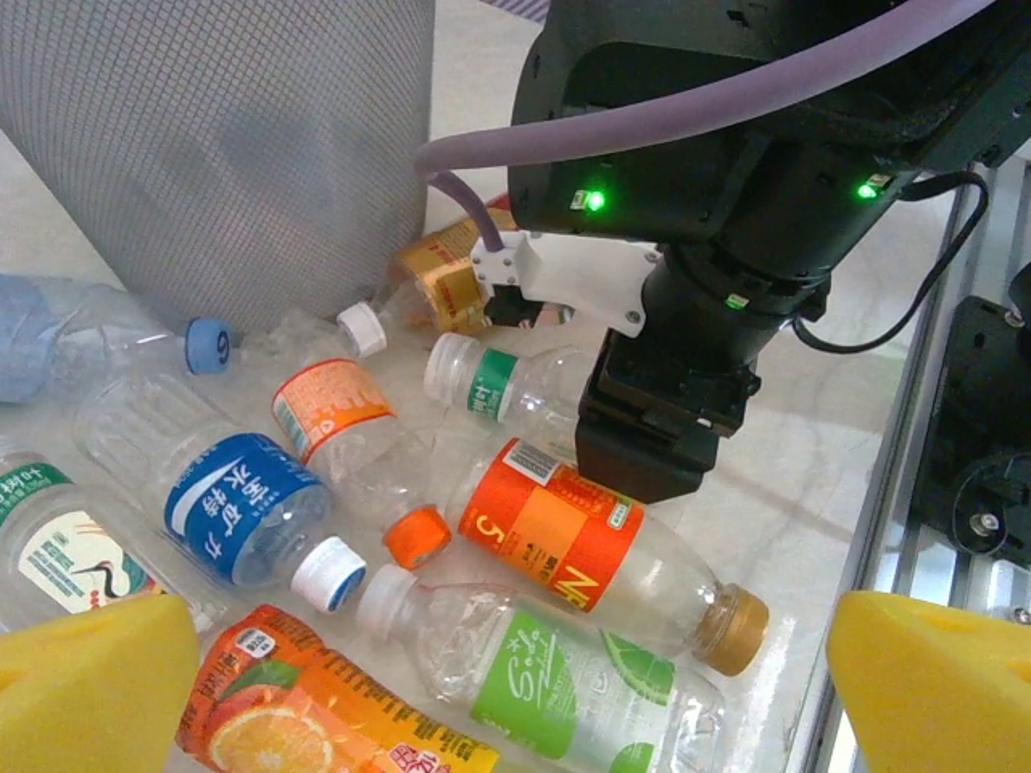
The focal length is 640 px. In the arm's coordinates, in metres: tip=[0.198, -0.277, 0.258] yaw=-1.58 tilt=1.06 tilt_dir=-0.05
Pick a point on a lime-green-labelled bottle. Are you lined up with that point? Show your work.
Lime-green-labelled bottle: at (564, 694)
Where the gripper would land if lowered straight down: (473, 749)
Gap right in the picture ≈ 0.035 m
Gap up in the picture ≈ 0.018 m
Picture right, in the arm's axes = (cos(yaw), sin(yaw)) = (cos(-1.58), sin(-1.58)) = (-0.009, -1.000)
Picture up, in the arm's axes = (-sin(yaw), cos(yaw)) = (1.000, -0.009)
Move = gap right * picture right + gap up * picture up = 0.035 * (-0.009, -1.000) + 0.018 * (1.000, -0.009) = (0.018, -0.035) m
New position = tip + move = (0.198, -0.277) + (0.018, -0.035) = (0.216, -0.312) m
Length of the move = sqrt(0.018^2 + (-0.035)^2) = 0.039 m
Lined up (within 0.02 m)? 0.039 >= 0.02, so no
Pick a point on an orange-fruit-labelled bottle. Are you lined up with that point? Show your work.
Orange-fruit-labelled bottle: at (308, 709)
Where the gripper would land if lowered straight down: (473, 749)
Gap right in the picture ≈ -0.065 m
Gap up in the picture ≈ 0.012 m
Picture right, in the arm's axes = (cos(yaw), sin(yaw)) = (cos(-1.58), sin(-1.58)) = (-0.009, -1.000)
Picture up, in the arm's axes = (-sin(yaw), cos(yaw)) = (1.000, -0.009)
Move = gap right * picture right + gap up * picture up = -0.065 * (-0.009, -1.000) + 0.012 * (1.000, -0.009) = (0.013, 0.065) m
New position = tip + move = (0.198, -0.277) + (0.013, 0.065) = (0.211, -0.212) m
Length of the move = sqrt(0.013^2 + 0.065^2) = 0.066 m
Lined up (within 0.02 m)? 0.066 >= 0.02, so no
